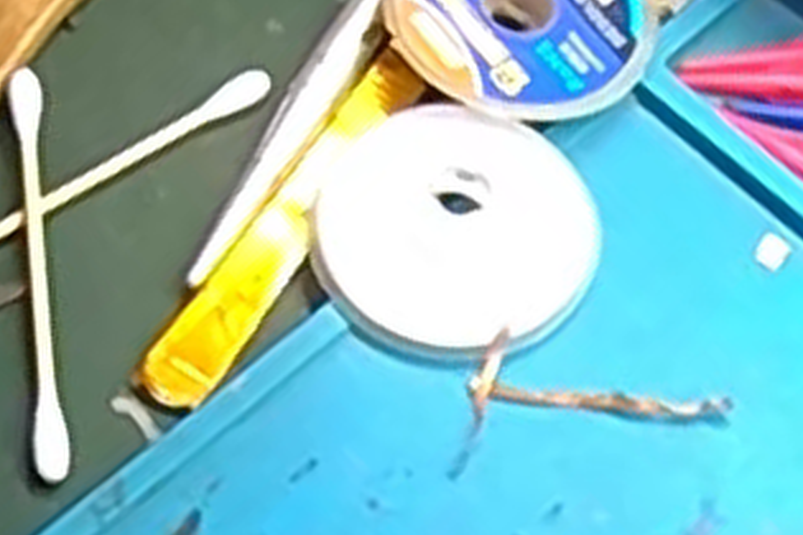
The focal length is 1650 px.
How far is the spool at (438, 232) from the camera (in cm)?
26.1
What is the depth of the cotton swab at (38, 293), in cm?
26.3
